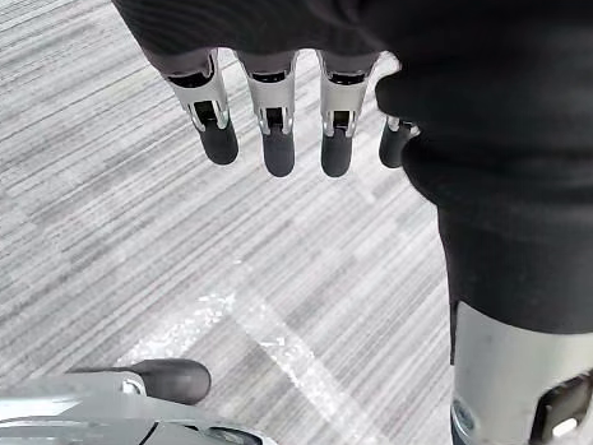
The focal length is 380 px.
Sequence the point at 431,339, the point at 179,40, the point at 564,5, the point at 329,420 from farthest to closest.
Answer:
the point at 431,339, the point at 329,420, the point at 179,40, the point at 564,5

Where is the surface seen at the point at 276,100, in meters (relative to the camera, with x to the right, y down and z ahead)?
(-0.008, -0.047, 0.158)

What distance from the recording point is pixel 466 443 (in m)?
0.087

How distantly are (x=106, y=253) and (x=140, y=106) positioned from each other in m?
0.234

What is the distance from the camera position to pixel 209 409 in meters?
0.532

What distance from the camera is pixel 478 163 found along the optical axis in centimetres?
6.1

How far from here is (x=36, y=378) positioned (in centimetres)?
48.9

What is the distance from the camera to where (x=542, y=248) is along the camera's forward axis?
0.193ft

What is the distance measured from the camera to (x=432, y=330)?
0.669m

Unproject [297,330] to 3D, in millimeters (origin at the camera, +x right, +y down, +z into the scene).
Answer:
(2, 173, 599)

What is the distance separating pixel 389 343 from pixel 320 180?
309 millimetres

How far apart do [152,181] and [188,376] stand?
0.956ft

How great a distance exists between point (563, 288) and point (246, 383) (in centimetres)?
55.7

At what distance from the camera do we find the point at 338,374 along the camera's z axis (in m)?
0.597

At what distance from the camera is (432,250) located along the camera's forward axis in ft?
2.357

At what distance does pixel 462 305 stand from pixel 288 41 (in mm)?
66

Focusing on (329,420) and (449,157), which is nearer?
(449,157)

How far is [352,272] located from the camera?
2.149 feet

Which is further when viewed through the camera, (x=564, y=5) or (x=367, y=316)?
(x=367, y=316)

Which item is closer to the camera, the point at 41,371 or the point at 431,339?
the point at 41,371

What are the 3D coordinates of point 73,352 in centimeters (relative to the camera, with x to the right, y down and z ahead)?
(-29.2, 17.2, 50.8)

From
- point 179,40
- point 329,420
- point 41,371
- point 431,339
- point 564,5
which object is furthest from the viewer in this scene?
point 431,339

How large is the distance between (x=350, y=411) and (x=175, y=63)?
1.960 ft
